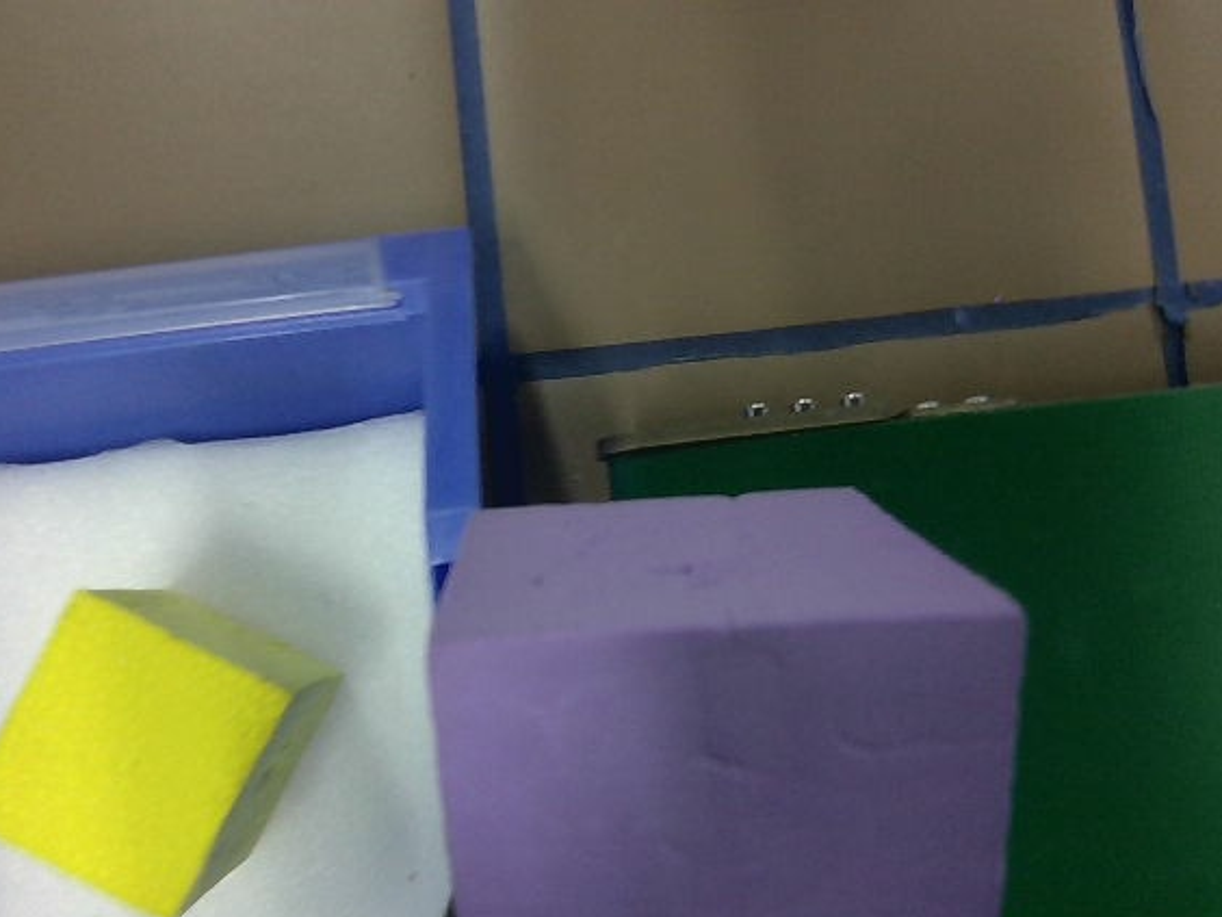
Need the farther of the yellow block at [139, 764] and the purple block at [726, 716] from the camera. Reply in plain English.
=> For the yellow block at [139, 764] versus the purple block at [726, 716], the deeper object is the yellow block.
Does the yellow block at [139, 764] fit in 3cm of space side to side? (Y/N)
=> N
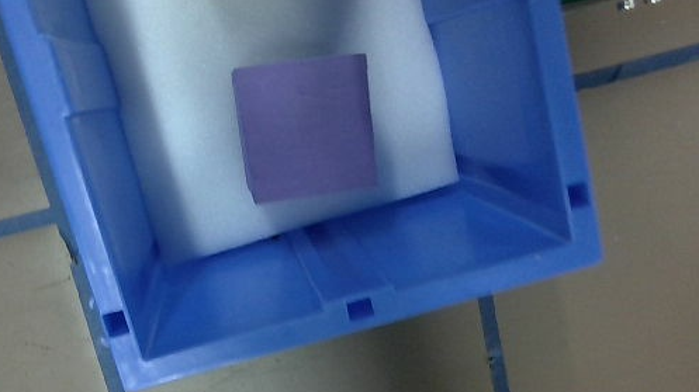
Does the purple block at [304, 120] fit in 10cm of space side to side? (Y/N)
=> Y
